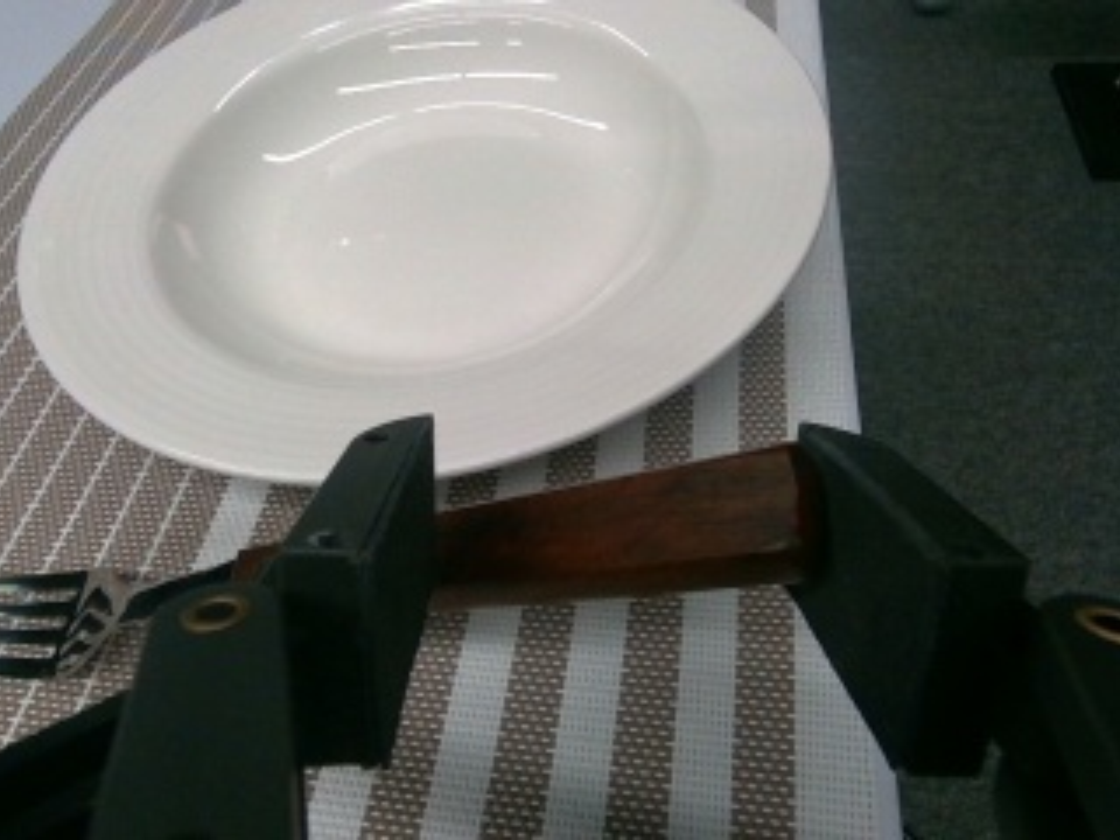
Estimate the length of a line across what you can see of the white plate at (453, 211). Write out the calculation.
Actual size: about 19.7 cm
Edge pixels: (22, 241), (810, 241)
Size in pixels = 810 - 22 = 788 px
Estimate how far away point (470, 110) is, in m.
0.26
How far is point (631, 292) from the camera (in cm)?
18.6
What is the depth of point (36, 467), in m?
0.20
